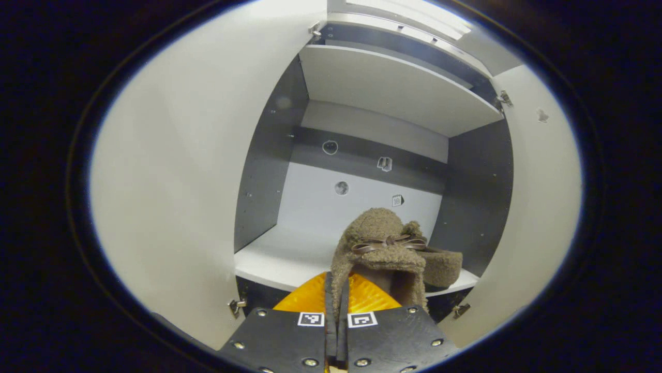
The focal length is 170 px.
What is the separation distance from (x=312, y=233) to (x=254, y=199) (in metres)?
0.238

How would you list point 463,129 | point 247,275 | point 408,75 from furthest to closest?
point 463,129
point 408,75
point 247,275

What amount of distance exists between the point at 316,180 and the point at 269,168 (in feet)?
0.543

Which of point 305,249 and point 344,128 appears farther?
point 344,128

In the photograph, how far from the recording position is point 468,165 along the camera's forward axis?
370 mm

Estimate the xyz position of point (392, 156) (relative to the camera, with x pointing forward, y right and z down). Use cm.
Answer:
(47.7, 18.7, -10.8)

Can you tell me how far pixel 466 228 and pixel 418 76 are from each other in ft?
1.472

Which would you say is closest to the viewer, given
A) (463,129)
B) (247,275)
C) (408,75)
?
(247,275)

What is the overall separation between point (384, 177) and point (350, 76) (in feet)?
1.102

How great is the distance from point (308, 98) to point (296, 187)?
1.085 feet

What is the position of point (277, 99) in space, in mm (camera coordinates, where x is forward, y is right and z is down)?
(268, -104, -193)

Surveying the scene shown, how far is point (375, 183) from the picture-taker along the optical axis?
47.3 centimetres

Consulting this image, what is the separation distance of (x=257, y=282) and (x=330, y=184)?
35.0 cm

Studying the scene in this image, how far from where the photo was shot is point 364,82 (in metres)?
0.343

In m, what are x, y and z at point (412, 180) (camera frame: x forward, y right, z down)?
(0.469, 0.253, -0.027)

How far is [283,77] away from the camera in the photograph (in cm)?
24.4

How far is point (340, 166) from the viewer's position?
479 millimetres

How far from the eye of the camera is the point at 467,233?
31.8cm

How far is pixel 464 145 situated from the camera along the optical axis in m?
0.389

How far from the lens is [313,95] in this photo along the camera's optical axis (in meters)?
0.451

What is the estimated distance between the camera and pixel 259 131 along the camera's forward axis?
247mm

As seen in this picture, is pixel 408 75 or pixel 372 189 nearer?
pixel 408 75

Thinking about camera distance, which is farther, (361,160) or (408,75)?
(361,160)
